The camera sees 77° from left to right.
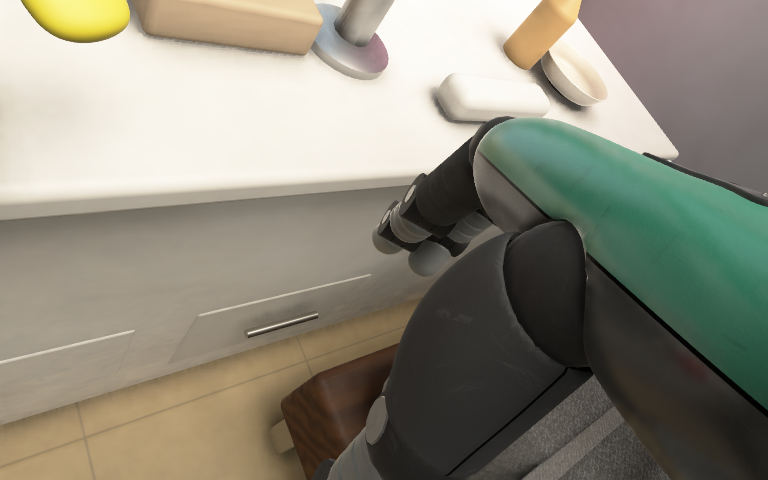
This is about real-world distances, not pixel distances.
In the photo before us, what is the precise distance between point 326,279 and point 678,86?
4.327 ft

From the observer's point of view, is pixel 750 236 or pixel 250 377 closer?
pixel 750 236

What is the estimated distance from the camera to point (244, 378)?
1148 mm

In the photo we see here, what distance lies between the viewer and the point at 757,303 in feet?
0.21

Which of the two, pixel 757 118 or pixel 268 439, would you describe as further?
pixel 757 118

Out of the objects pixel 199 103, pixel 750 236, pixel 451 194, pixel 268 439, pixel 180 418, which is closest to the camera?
pixel 750 236

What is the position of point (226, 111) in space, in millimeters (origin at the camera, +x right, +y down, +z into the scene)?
(-149, -122, 458)

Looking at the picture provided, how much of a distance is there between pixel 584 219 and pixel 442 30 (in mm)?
787

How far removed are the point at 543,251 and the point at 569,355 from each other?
0.81 inches

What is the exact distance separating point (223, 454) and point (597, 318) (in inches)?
44.32

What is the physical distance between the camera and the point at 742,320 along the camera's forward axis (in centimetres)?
6.4

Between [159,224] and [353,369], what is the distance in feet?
1.78

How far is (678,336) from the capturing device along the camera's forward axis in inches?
2.72

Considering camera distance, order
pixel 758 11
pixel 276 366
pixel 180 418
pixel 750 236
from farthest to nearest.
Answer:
pixel 758 11, pixel 276 366, pixel 180 418, pixel 750 236

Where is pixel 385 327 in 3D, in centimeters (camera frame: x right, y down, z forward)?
(0.4, 26.1, 144.3)

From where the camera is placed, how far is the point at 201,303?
0.76m

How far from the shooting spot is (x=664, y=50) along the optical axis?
5.049 feet

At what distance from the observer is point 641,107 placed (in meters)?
1.17

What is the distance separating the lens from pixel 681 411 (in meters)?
0.07

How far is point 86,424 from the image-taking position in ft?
3.09

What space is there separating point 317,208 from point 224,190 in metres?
0.22

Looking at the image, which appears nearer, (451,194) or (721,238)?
(721,238)

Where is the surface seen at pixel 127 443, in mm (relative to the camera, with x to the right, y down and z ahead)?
(-511, 405, 962)
